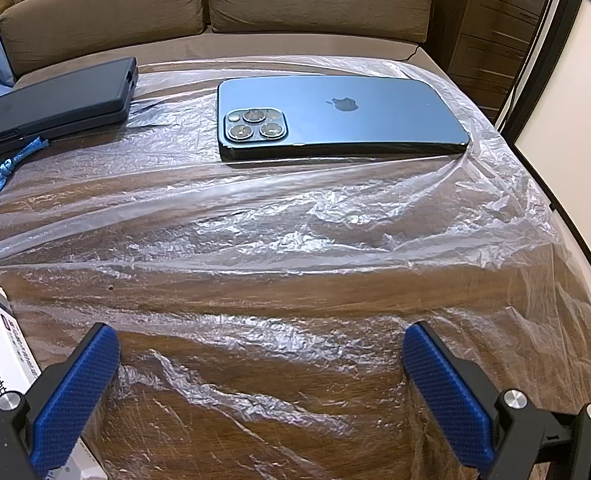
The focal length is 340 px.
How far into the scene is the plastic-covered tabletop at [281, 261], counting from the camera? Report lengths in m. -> Roughly 0.123 metres.
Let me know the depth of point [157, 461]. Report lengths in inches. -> Maybe 3.2 inches.
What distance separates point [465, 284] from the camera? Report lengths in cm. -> That's 12.4 centimetres.
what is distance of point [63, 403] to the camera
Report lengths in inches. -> 2.5 inches from the camera.
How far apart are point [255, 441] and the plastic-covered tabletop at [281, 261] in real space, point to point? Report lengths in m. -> Straight line: 0.063 metres.
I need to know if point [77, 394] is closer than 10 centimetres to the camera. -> yes
